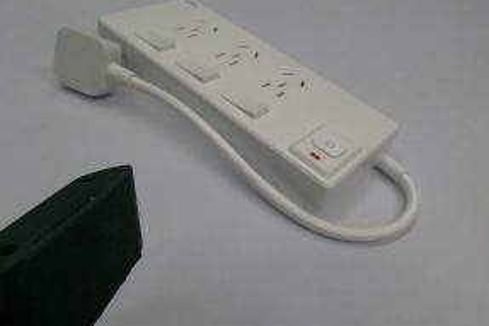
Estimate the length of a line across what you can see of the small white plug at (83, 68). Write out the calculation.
True size ≈ 3.6 cm
Edge pixels: (77, 89), (94, 35)
Apparent size = √((94 - 77)² + (89 - 35)²) = 57 px
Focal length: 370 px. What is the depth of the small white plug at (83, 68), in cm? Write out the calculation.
Distance = focal length · true size / apparent size = 370 · 3.6 / 57 = 23.4 cm
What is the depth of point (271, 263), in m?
0.18
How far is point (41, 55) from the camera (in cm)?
26.1
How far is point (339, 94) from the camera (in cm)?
25.3
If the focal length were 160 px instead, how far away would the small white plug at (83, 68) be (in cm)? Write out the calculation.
Distance = focal length · true size / apparent size = 160 · 3.6 / 57 = 10.1 cm
